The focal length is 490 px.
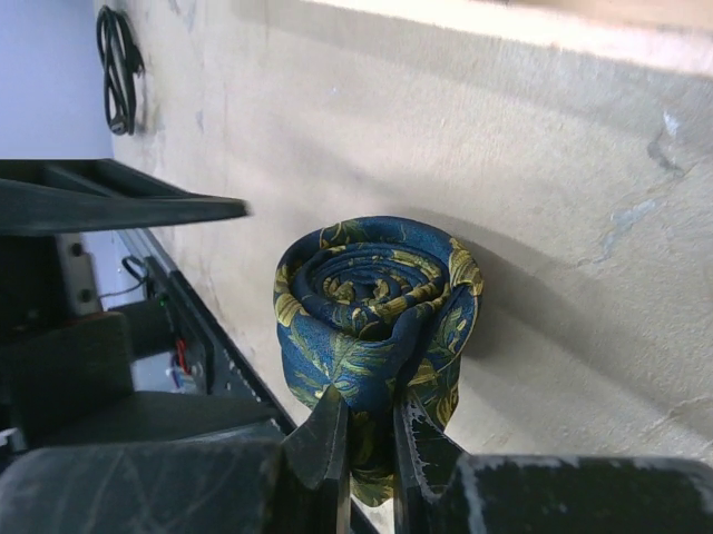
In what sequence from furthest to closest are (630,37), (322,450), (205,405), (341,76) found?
(341,76)
(205,405)
(630,37)
(322,450)

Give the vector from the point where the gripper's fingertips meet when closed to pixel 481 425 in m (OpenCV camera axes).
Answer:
(0.047, 0.028, 0.052)

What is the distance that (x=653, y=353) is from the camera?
0.13 meters

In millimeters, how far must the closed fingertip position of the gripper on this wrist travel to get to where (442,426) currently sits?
24

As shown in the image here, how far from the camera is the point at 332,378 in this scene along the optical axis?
131mm

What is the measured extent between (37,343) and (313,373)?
11.7 cm

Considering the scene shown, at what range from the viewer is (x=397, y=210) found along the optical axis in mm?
214

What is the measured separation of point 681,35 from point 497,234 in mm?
79

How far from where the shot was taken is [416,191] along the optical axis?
0.660 ft

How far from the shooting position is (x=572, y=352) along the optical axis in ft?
0.51

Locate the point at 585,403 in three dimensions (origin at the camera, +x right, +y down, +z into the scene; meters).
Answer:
(0.076, 0.045, 0.155)

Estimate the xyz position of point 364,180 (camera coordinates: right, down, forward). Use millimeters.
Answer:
(4, -40, 228)

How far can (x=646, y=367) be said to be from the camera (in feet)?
0.45

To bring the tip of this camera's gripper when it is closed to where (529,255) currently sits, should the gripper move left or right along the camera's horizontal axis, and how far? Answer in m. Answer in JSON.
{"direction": "right", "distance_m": 0.053}

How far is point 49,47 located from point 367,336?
2.183 feet

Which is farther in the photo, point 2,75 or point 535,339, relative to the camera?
point 2,75

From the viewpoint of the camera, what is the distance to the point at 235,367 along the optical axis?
0.43m

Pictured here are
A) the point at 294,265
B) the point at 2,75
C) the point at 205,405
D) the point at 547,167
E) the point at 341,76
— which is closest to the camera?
the point at 547,167

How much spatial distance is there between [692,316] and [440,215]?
95mm

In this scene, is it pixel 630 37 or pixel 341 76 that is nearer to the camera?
pixel 630 37

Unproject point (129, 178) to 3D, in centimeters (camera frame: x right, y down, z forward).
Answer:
(-8.7, -3.4, 19.1)

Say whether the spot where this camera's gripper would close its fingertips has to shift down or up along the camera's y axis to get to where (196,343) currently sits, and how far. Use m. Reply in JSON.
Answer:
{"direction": "down", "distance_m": 0.037}

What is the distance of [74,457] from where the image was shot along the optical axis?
34mm

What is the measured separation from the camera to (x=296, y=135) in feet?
0.89

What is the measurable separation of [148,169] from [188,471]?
57.4 centimetres

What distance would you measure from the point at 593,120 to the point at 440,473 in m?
0.11

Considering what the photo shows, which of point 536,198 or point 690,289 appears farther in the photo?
point 536,198
